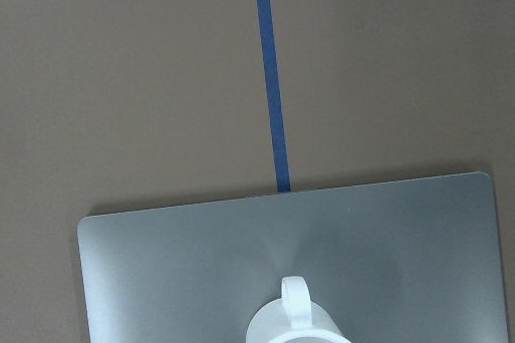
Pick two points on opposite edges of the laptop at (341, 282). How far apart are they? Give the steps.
Real size ~ 30.1 cm
Edge pixels: (86, 307), (501, 267)
Size in pixels = sqrt((501 - 86)**2 + (307 - 267)**2) = 417 px
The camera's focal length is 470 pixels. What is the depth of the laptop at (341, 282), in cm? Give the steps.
Depth = focal length * real size / size in pixels = 470 * 30.1 / 417 = 33.9 cm
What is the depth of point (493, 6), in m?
0.34
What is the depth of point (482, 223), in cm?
33.4
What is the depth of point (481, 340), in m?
0.33
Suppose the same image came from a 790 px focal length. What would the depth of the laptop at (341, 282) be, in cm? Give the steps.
Depth = focal length * real size / size in pixels = 790 * 30.1 / 417 = 57.0 cm
